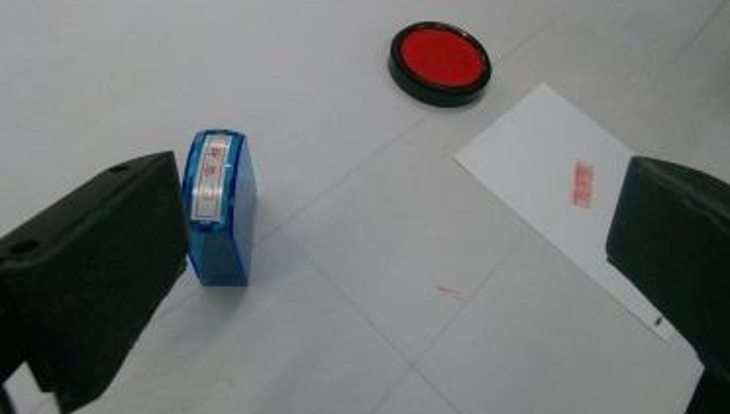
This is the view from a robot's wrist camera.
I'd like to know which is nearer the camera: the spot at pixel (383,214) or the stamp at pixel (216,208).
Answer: stamp at pixel (216,208)
